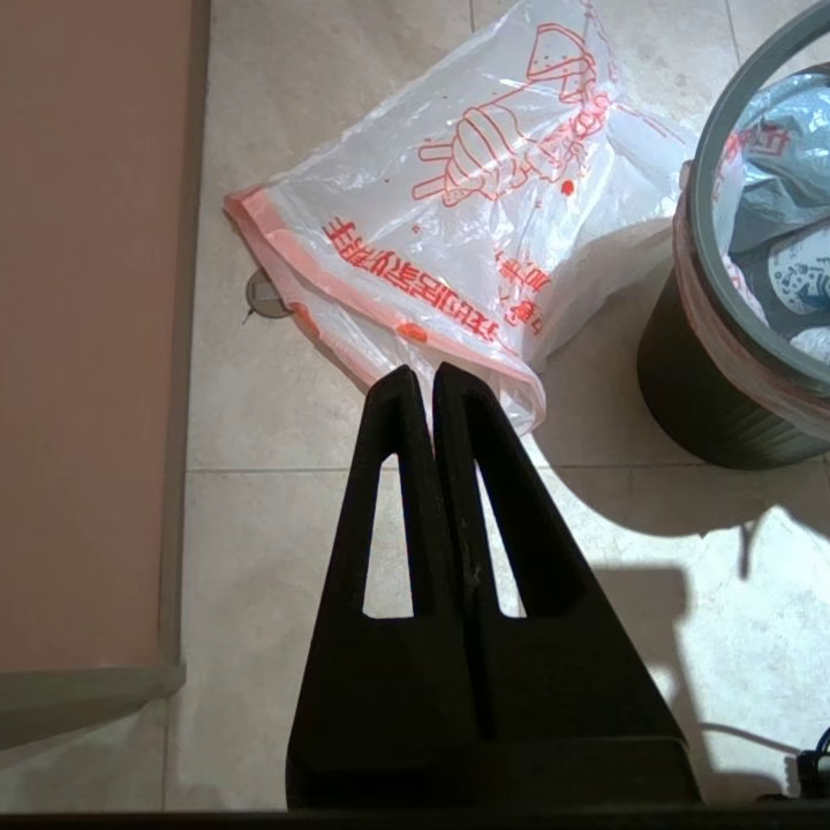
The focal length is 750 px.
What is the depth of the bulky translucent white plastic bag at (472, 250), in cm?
75.7
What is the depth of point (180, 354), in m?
0.671
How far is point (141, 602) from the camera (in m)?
0.534
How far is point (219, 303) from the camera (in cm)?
73.2
